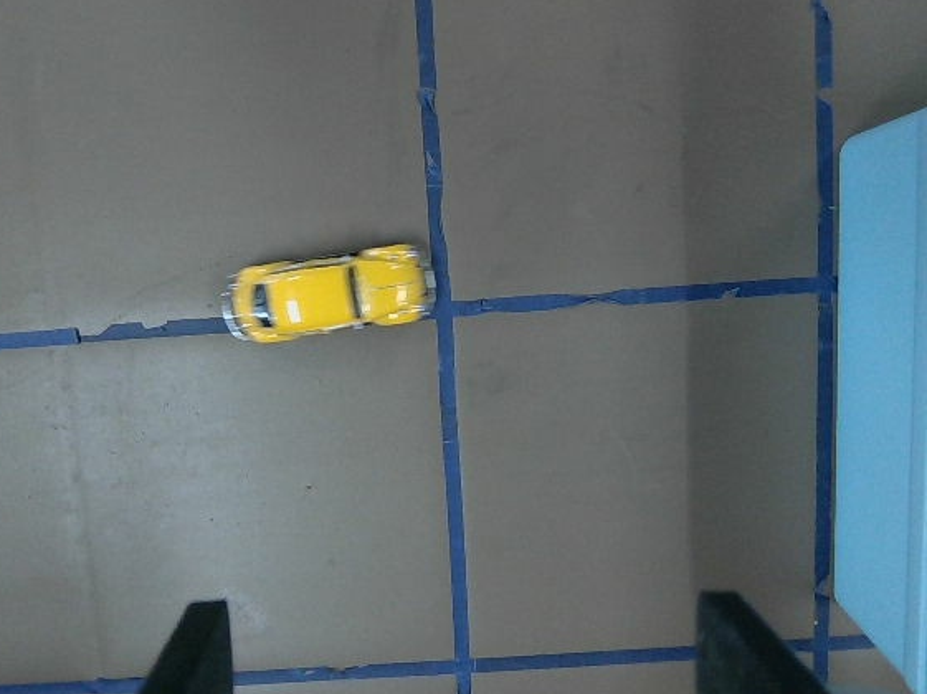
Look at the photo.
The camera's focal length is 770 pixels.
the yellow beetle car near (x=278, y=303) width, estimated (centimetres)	4.3
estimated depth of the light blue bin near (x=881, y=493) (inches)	17.3
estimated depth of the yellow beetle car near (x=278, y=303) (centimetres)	45.9
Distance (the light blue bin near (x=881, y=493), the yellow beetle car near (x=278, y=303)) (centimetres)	36.6
